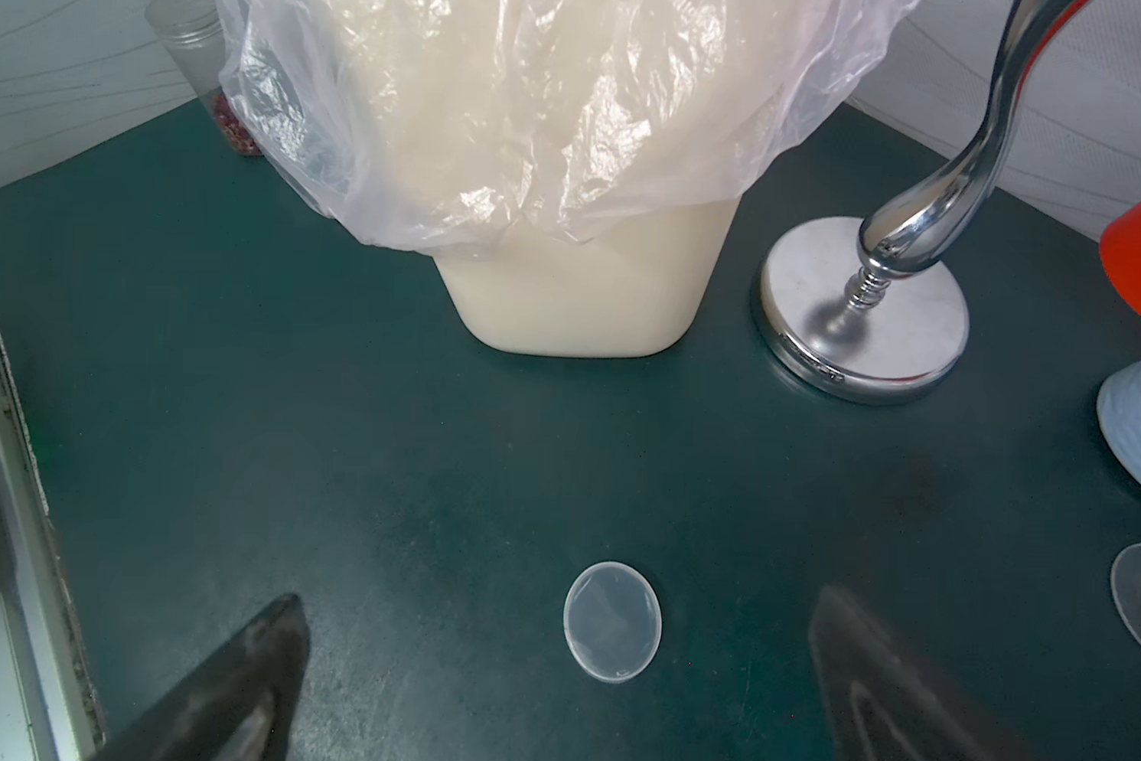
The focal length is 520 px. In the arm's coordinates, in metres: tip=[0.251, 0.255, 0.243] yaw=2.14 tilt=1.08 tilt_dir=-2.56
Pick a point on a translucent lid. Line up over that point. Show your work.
Translucent lid: at (611, 608)
Spot straight below the gripper: (568, 687)
Error right in the image ~ 0.026 m
Error up in the image ~ 0.037 m
Image right, in the arm's axes = (cos(yaw), sin(yaw)) = (cos(2.14), sin(2.14)) = (-0.539, 0.842)
Image up, in the arm's axes = (-sin(yaw), cos(yaw)) = (-0.842, -0.539)
Move = error right * image right + error up * image up = 0.026 * (-0.539, 0.842) + 0.037 * (-0.842, -0.539) = (-0.045, 0.002) m
New position = tip + move = (0.251, 0.255) + (-0.045, 0.002) = (0.206, 0.257) m
Length of the move = sqrt((-0.045)**2 + 0.002**2) = 0.045 m
Lined up already (within 0.02 m)? 0.045 >= 0.02, so no
